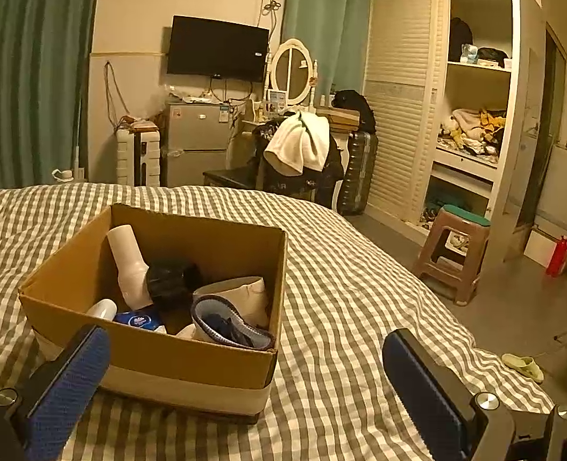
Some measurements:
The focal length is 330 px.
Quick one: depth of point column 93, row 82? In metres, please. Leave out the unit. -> 1.875
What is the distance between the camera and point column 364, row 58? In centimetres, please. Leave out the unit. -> 271.9
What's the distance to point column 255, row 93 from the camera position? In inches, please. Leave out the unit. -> 95.8
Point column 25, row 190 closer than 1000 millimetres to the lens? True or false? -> true
